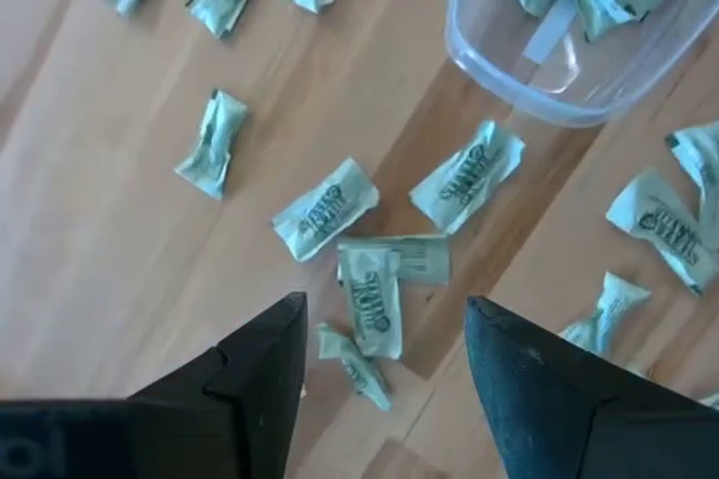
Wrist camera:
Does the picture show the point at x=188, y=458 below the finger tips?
yes
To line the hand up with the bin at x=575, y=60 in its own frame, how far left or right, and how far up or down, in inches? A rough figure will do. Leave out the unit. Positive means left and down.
(-4, -3)
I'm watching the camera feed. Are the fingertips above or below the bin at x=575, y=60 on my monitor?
below
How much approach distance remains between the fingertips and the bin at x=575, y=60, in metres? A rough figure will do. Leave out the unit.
0.14
